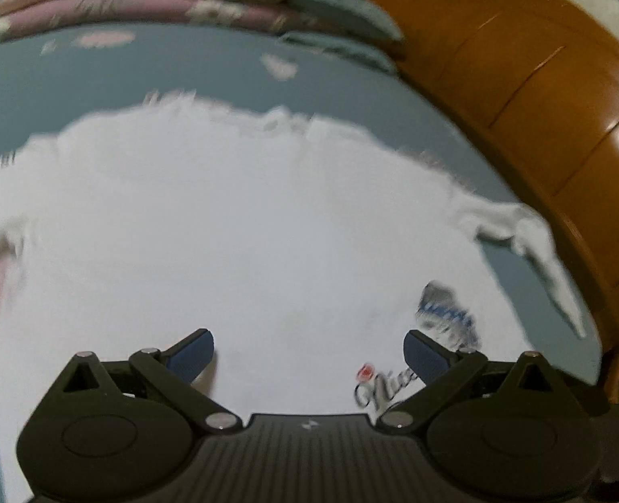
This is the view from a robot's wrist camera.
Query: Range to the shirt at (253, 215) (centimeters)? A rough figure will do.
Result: It's about 23 cm away.
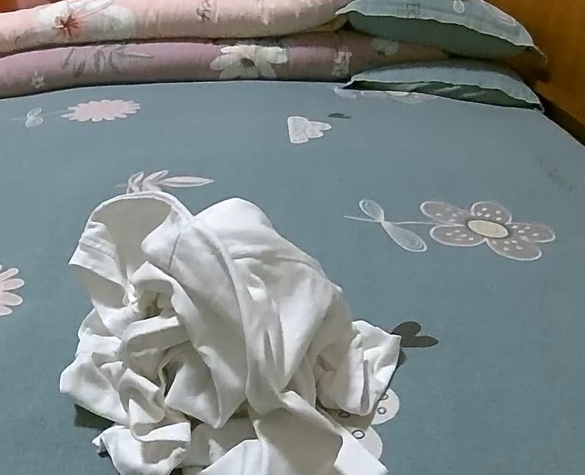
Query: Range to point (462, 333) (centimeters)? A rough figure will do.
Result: It's about 48 cm away.
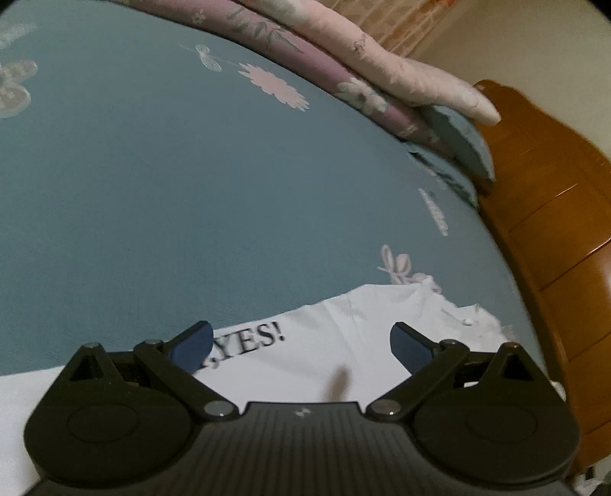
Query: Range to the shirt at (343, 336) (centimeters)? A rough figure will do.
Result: It's about 20 cm away.
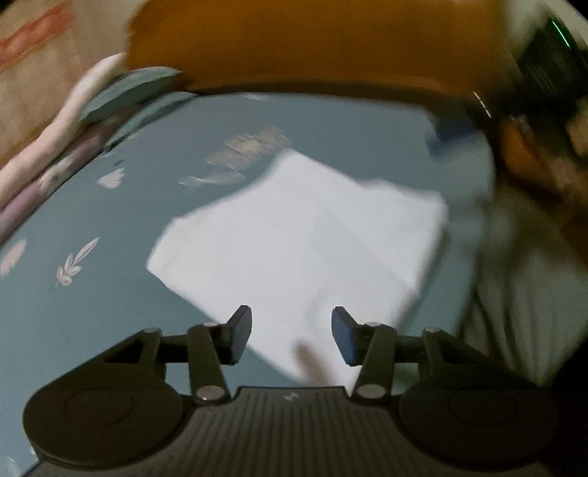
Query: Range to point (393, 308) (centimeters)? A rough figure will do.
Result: It's about 22 cm away.
